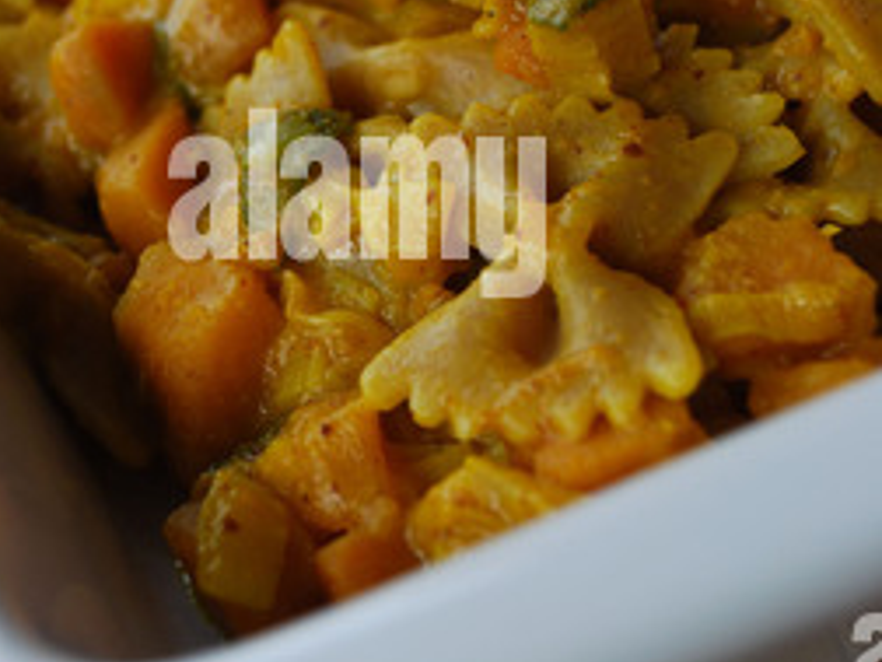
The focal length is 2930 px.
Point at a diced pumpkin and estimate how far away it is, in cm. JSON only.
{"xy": [201, 352], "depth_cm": 30.8}
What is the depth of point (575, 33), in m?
0.308
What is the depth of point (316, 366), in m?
0.303
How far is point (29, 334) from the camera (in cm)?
31.6
